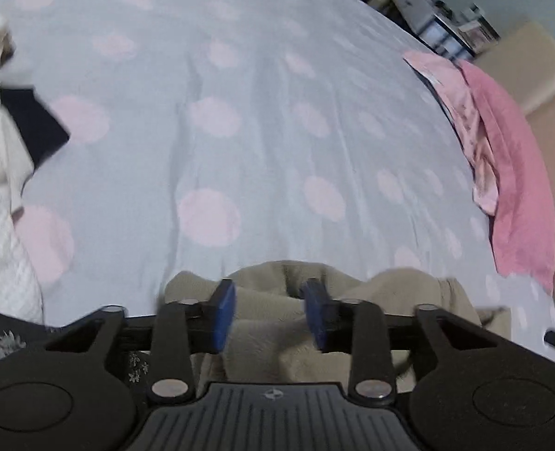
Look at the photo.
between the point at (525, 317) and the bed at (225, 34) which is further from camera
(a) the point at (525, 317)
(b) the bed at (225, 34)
a
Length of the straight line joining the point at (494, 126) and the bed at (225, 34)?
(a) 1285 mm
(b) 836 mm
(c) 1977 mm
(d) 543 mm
b
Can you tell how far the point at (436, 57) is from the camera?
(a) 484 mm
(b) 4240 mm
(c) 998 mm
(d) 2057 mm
c
